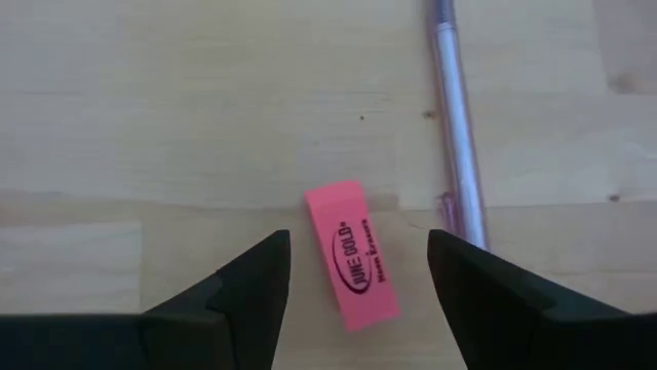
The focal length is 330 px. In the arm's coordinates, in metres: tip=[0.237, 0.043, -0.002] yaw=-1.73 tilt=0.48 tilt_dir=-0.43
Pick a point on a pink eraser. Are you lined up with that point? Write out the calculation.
Pink eraser: at (359, 271)
Spot straight below the gripper: (358, 245)
Gap right in the picture ≈ 0.000 m
Gap up in the picture ≈ -0.009 m
Picture right, in the arm's axes = (cos(yaw), sin(yaw)) = (cos(-1.73), sin(-1.73)) = (-0.159, -0.987)
Picture up, in the arm's axes = (-sin(yaw), cos(yaw)) = (0.987, -0.159)
Move = gap right * picture right + gap up * picture up = 0.000 * (-0.159, -0.987) + (-0.009) * (0.987, -0.159) = (-0.009, 0.001) m
Target = tip + move = (0.237, 0.043) + (-0.009, 0.001) = (0.228, 0.044) m
Length of the move = sqrt((-0.009)^2 + 0.001^2) = 0.009 m
Lined up (within 0.02 m)? 0.009 < 0.02, so yes
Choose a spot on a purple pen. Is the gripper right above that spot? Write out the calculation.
Purple pen: at (457, 135)
Spot straight below the gripper: (358, 245)
Gap right in the picture ≈ 0.040 m
Gap up in the picture ≈ 0.041 m
Picture right, in the arm's axes = (cos(yaw), sin(yaw)) = (cos(-1.73), sin(-1.73)) = (-0.159, -0.987)
Picture up, in the arm's axes = (-sin(yaw), cos(yaw)) = (0.987, -0.159)
Move = gap right * picture right + gap up * picture up = 0.040 * (-0.159, -0.987) + 0.041 * (0.987, -0.159) = (0.034, -0.046) m
Target = tip + move = (0.237, 0.043) + (0.034, -0.046) = (0.271, -0.003) m
Length of the move = sqrt(0.034^2 + (-0.046)^2) = 0.057 m
Lined up (within 0.02 m)? 0.057 >= 0.02, so no
